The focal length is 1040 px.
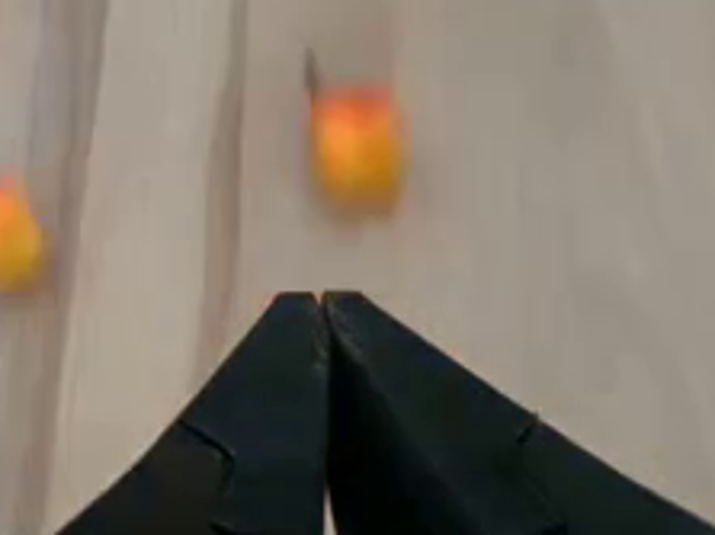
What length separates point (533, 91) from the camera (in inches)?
12.36

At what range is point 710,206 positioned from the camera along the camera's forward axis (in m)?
0.296

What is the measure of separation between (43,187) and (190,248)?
52mm

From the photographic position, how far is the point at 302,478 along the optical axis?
6.7 cm

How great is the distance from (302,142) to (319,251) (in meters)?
0.037

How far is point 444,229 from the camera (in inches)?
11.63

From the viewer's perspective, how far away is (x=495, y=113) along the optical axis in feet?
1.021

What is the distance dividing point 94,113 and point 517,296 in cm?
14.0

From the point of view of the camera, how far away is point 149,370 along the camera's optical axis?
11.04 inches

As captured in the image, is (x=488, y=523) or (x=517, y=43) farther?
(x=517, y=43)

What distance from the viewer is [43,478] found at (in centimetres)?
26.9

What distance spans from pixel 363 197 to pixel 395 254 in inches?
0.80

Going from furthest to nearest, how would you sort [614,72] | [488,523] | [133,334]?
[614,72]
[133,334]
[488,523]

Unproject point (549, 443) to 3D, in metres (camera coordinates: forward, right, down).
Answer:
(0.075, 0.013, 0.012)

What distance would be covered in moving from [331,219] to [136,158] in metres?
0.064

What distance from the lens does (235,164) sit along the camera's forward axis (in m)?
0.307

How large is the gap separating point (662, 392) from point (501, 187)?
0.069m

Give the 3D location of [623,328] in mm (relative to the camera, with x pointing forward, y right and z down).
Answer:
(282, 67, 15)

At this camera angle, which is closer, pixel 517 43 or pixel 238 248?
pixel 238 248

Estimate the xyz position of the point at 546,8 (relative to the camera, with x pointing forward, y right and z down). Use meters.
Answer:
(0.327, 0.058, -0.082)

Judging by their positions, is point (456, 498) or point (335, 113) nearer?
point (456, 498)

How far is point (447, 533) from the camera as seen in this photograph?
67mm

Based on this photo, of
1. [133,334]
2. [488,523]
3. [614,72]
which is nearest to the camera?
[488,523]
